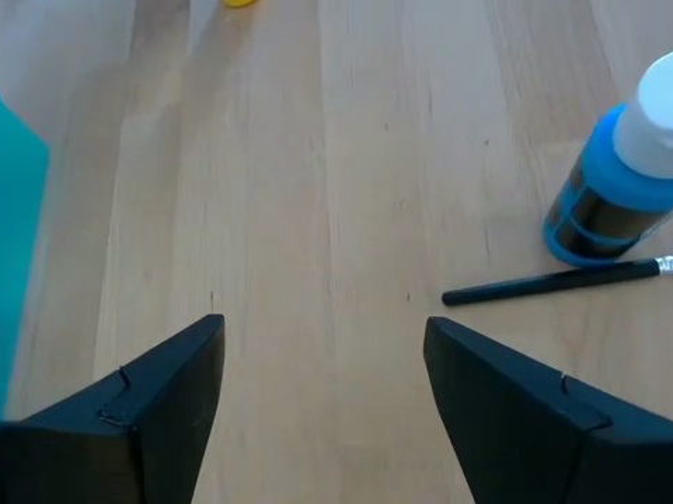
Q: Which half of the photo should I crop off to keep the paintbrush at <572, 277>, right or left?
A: Left.
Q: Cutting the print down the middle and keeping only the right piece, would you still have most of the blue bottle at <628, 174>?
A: Yes.
